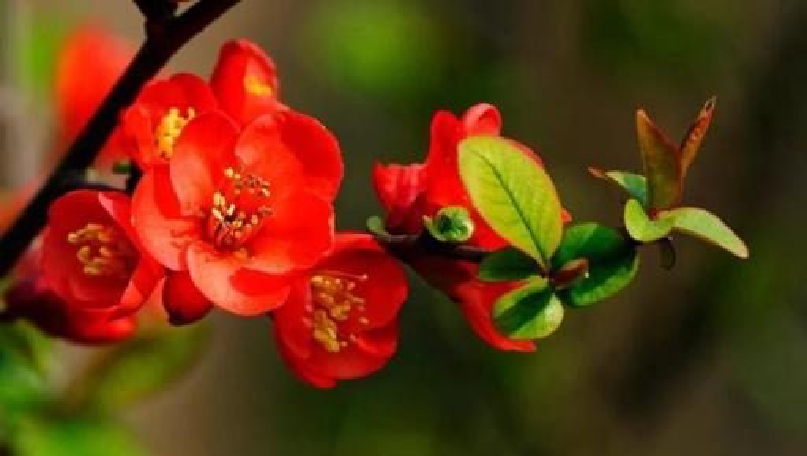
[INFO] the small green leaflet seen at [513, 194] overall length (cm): 2.4
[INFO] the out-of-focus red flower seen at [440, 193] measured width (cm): 3.2
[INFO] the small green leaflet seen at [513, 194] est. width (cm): 1.3
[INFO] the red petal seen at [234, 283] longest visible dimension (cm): 1.8
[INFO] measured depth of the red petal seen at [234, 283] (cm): 39.8
